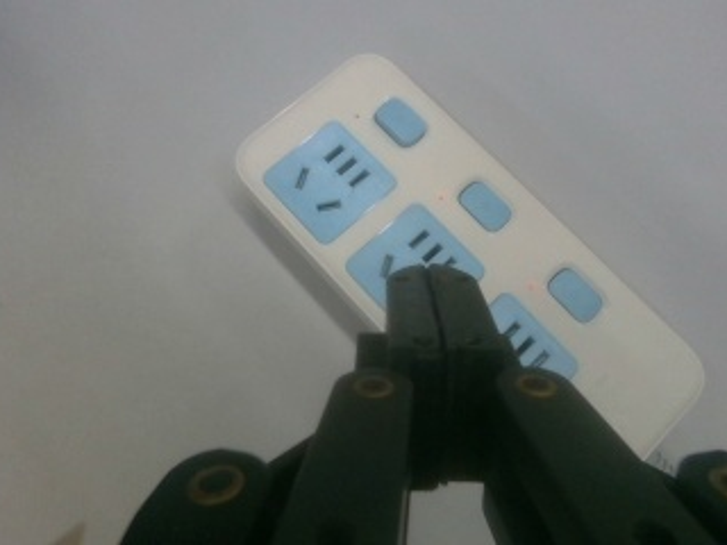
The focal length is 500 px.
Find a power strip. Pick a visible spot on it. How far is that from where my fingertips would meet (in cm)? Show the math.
Where the fingertips would meet: at (422, 301), depth ≈ 11.2 cm
Power strip: at (369, 175), depth ≈ 17.1 cm
Forward = object depth - fingertip depth = 17.1 - 11.2 = 5.9 cm
Right of the fingertips ≈ -1.4 cm
Down from the fingertips ≈ -4.0 cm
Total distance = √(forward² + right² + down²) = √(5.9² + (-1.4)² + (-4.0)²) = 7.3 cm
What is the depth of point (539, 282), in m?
0.16
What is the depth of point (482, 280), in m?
0.16
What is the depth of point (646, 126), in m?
0.21
